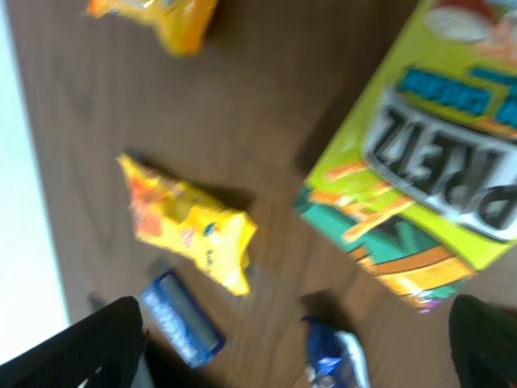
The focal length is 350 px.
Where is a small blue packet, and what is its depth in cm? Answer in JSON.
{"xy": [196, 339], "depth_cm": 27.9}
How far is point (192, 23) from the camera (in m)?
0.175
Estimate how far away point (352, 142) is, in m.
0.140
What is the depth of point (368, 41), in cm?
15.1
